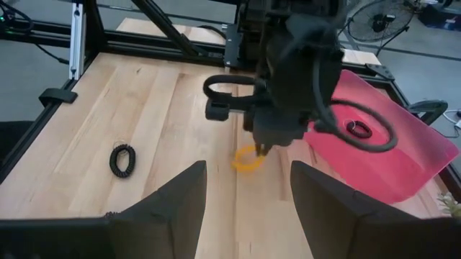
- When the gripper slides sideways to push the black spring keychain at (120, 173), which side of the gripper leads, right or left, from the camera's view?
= left
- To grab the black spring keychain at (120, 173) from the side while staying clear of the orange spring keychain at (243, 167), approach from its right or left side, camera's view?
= left
